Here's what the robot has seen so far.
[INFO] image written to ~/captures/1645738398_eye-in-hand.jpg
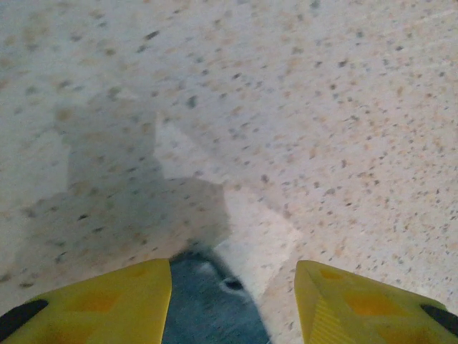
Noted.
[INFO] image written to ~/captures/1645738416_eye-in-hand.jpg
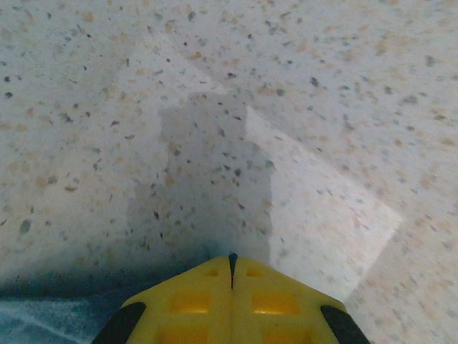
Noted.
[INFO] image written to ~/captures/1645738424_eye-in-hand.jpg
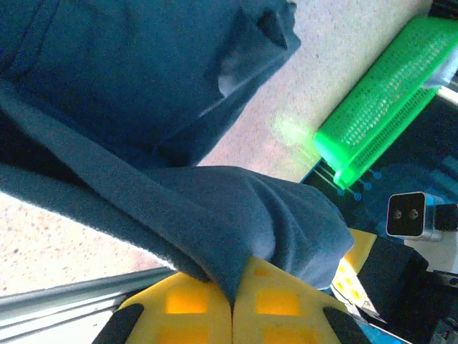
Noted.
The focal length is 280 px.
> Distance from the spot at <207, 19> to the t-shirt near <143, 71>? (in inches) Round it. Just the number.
3
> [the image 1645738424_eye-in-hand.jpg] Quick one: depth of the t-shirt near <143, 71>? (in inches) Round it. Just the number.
8
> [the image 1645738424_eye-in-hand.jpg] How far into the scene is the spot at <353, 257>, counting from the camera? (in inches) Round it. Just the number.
8
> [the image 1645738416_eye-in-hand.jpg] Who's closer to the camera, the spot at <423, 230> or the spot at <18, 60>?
spot at <18, 60>
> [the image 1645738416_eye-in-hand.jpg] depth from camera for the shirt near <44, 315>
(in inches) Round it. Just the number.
4
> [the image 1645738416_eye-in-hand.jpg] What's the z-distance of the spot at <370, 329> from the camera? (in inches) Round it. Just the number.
5
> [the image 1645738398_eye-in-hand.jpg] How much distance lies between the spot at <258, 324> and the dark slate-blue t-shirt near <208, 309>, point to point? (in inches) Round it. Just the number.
1
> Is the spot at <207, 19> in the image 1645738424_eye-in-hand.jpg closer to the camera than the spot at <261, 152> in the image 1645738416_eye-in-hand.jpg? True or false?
False.
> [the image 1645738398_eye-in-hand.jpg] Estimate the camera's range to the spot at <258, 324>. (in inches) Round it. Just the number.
5
